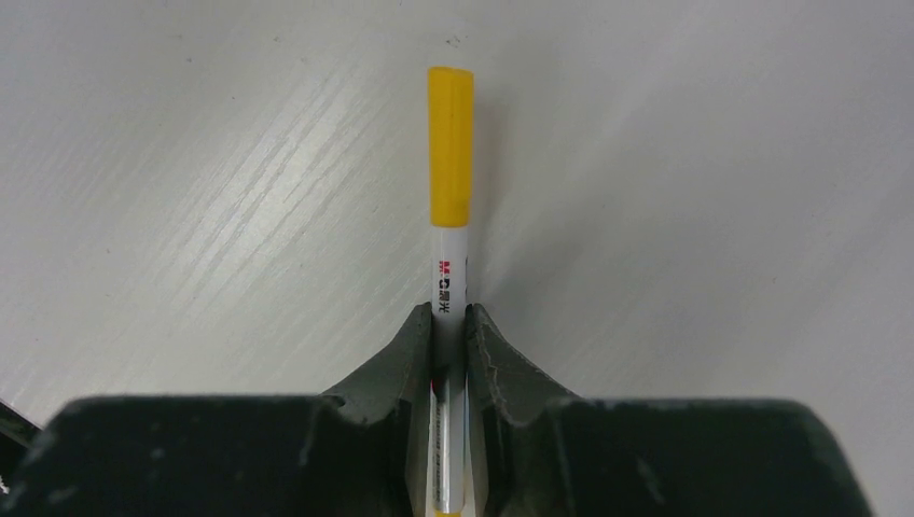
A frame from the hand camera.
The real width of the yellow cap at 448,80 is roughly eleven millimetres.
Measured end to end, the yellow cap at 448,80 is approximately forty millimetres.
